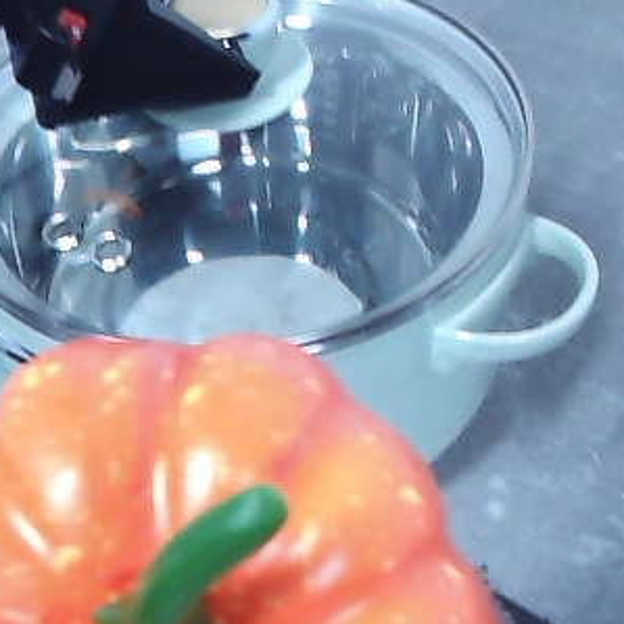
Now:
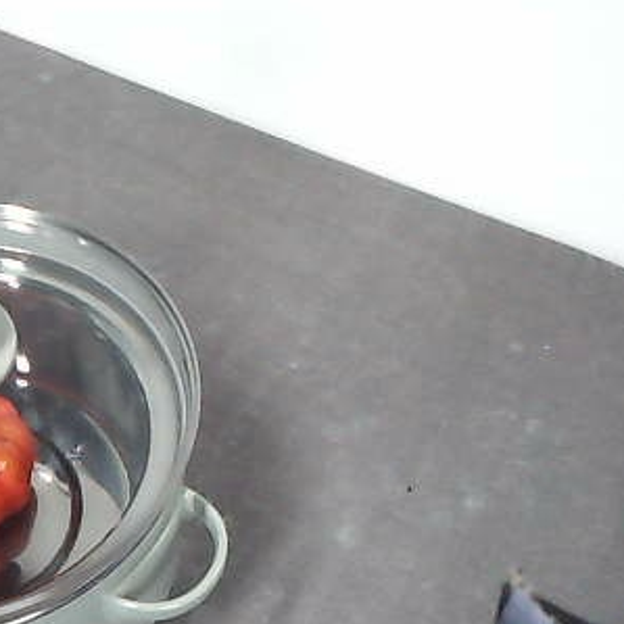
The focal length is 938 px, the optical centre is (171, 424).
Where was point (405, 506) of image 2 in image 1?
out of view
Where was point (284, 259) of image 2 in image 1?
[599, 49]
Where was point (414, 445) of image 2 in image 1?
out of view
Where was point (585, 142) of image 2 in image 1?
out of view
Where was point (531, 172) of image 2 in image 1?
out of view
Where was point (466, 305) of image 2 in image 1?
out of view
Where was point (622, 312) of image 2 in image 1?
out of view
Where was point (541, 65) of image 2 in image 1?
out of view
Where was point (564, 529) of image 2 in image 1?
out of view
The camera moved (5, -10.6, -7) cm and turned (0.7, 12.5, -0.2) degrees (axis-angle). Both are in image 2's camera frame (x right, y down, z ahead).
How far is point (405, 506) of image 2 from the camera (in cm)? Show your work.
Match in image 1: out of view, so can't triangulate
Depth: about 59.9 cm
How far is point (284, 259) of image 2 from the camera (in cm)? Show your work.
Match in image 1: (599, 49)
Lens distortion: small
Without the rotation = (599, 49) rotated by (-0.7, -12.5, 0.2) degrees = (371, 89)
Disparity in y = 89 - 259 = -170 px
Pixels from centre = 89 - 424 = -335 px
Depth = (focal length * move down - pixels from centre * move ahead) / disparity = (938 * (-10.6) - (-335) * (-7)) / (-170) = (-9942.8 - 2345) / (-170) = -12287.8 / (-170) = 72.3 cm
